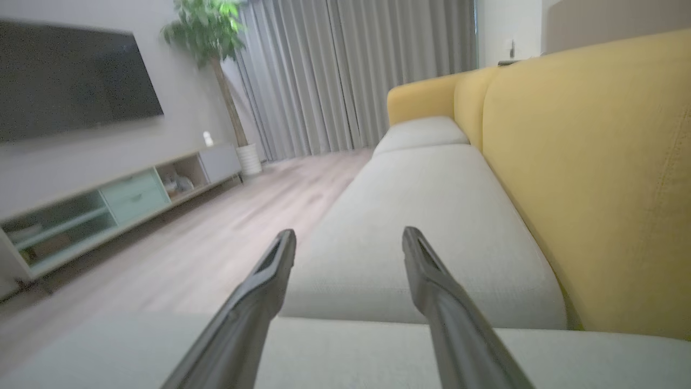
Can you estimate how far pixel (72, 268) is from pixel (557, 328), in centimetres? 263.5 centimetres.
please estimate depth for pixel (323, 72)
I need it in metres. 3.337 metres.
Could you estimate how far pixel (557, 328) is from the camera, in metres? 0.429 metres.
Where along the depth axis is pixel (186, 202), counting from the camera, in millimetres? 2747 millimetres.
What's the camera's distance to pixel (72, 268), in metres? 1.775 metres.
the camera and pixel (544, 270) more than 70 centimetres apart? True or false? False.
